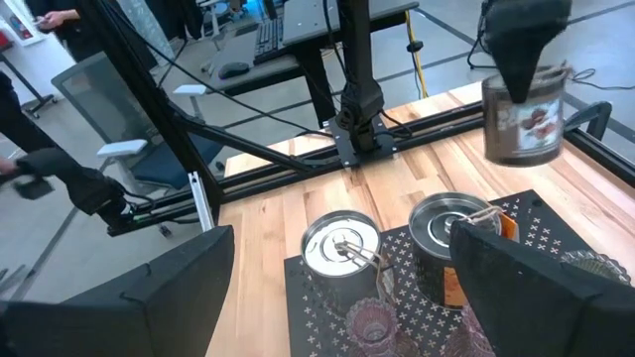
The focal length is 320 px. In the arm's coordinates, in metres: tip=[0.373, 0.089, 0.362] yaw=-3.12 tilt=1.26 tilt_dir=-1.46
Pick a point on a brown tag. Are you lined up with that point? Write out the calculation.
Brown tag: pixel (454, 297)
Spot straight below the gripper: below the picture
Gap right in the picture ≈ 0.064 m
Gap up in the picture ≈ 0.090 m
Picture right, in the arm's axes = (cos(yaw), sin(yaw)) = (cos(-3.12), sin(-3.12)) = (-1.000, -0.022)
Picture up, in the arm's axes = (-sin(yaw), cos(yaw)) = (0.022, -1.000)
Move = gap right · picture right + gap up · picture up = 0.064 · (-1.000, -0.022) + 0.090 · (0.022, -1.000) = (-0.062, -0.091) m
New position = tip + move = (0.373, 0.089) + (-0.062, -0.091) = (0.311, -0.002) m
Distance to move = √((-0.062)² + (-0.091)²) = 0.110 m
Lined up (within 0.02 m)? 0.110 ≥ 0.02, so no
